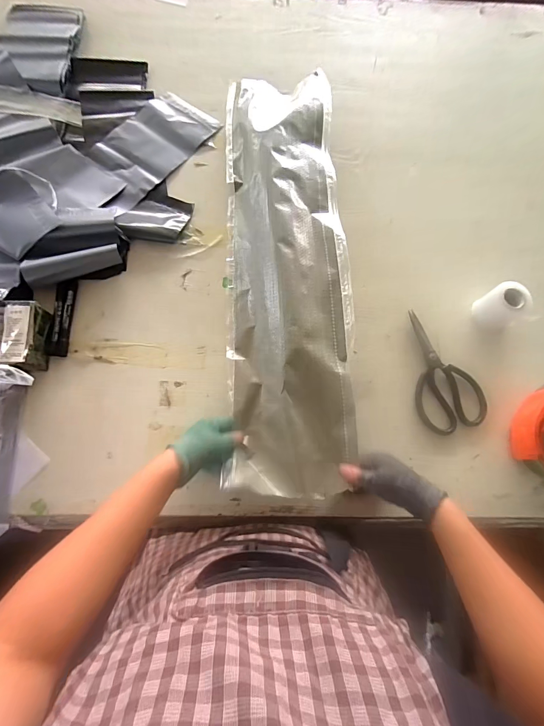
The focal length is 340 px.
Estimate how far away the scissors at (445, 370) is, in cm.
58.3
